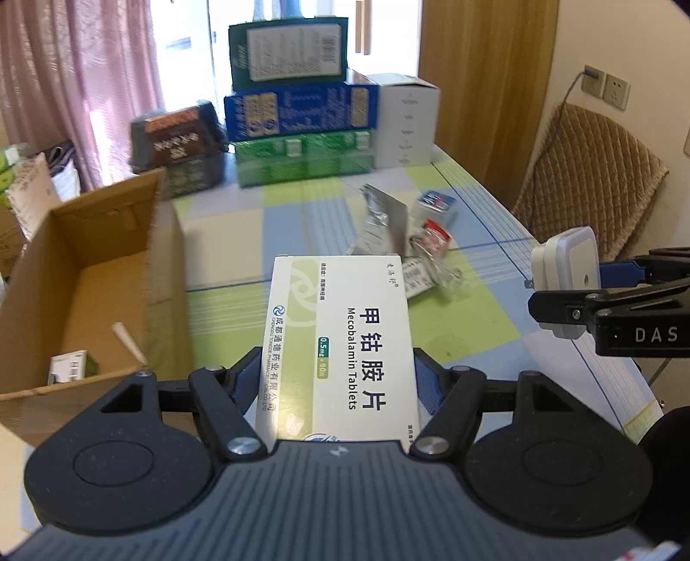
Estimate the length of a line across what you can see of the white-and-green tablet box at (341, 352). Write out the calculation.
Real span ~ 6.1 cm
Endpoints: (262, 352), (412, 353)
Span in the image = sqrt((412 - 262)**2 + (353 - 352)**2) = 150 px
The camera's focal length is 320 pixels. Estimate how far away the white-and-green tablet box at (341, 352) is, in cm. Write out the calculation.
Distance from the camera = focal length * real span / span in the image = 320 * 6.1 / 150 = 13.0 cm
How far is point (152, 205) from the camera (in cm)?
41.0
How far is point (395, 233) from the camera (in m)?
0.432
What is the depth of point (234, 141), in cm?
52.0
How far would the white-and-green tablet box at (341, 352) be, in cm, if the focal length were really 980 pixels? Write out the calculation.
Distance from the camera = focal length * real span / span in the image = 980 * 6.1 / 150 = 39.9 cm
